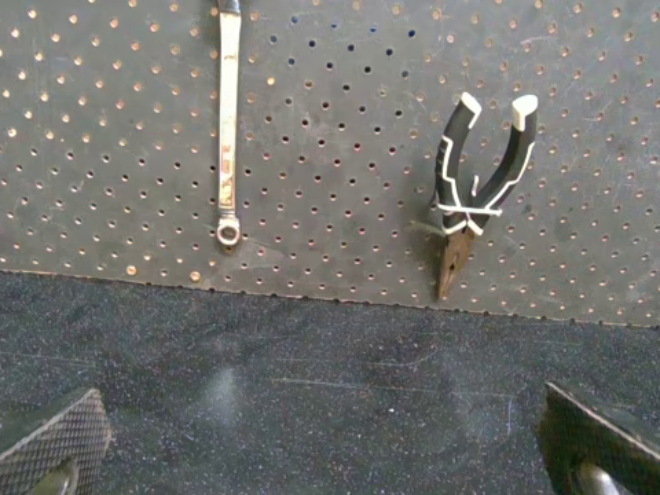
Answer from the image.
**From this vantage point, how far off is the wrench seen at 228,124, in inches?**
12.3 in

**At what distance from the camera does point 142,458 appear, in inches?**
9.3 in

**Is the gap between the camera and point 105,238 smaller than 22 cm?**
no

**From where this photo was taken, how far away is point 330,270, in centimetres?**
36.8 cm

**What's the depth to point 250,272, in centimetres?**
36.7 cm

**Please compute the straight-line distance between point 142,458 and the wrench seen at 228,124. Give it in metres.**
0.218 m

